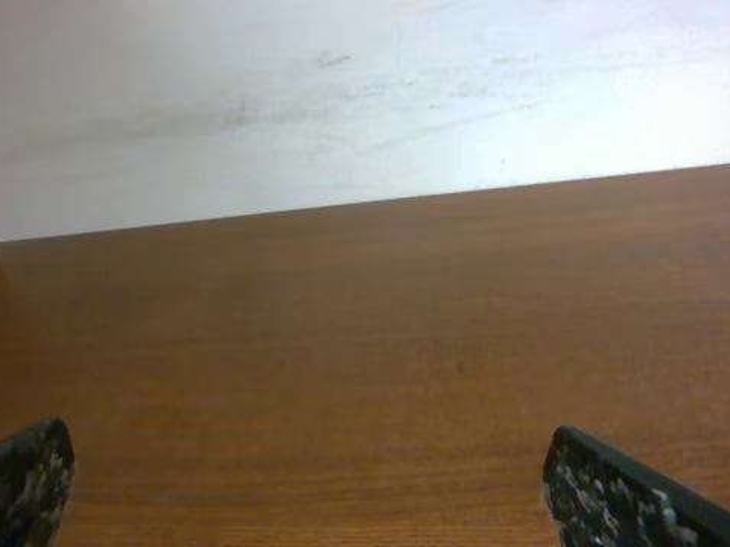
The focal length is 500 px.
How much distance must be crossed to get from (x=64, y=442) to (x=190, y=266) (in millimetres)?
464

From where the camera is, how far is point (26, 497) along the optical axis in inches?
2.97

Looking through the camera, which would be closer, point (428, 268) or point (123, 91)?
point (428, 268)

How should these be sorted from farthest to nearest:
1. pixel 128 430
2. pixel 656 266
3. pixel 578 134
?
pixel 578 134 → pixel 656 266 → pixel 128 430

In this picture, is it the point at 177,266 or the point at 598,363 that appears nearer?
the point at 598,363

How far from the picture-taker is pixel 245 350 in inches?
15.49

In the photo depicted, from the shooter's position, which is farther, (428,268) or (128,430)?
(428,268)

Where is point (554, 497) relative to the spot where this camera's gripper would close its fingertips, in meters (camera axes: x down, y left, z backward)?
(0.009, -0.046, -0.002)

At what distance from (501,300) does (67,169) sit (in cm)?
55.0

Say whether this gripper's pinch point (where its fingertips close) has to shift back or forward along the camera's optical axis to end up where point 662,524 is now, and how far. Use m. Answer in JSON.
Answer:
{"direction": "back", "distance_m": 0.025}

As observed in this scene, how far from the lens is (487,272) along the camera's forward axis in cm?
45.6

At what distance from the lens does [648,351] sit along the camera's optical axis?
35.1 cm

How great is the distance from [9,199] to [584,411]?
0.711 meters

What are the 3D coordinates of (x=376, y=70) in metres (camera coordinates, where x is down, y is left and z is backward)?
(-0.224, -0.011, -0.547)

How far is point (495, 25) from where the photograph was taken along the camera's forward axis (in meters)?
0.525

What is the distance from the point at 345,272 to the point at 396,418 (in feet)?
0.625

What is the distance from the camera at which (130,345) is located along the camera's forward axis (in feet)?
1.361

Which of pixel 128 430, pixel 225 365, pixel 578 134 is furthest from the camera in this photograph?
pixel 578 134

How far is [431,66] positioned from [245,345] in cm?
36.2

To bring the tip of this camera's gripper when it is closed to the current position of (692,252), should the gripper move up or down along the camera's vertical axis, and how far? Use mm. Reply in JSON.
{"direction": "up", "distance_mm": 52}

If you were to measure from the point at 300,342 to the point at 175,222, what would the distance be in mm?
340

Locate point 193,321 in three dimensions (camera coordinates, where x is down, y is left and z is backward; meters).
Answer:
(0.044, 0.156, -0.437)

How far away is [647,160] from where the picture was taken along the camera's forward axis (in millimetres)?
601

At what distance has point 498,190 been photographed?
2.000ft

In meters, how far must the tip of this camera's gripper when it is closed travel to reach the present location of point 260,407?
0.259

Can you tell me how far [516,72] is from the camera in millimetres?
549

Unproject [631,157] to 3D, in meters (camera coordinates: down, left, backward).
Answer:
(-0.135, -0.306, -0.598)
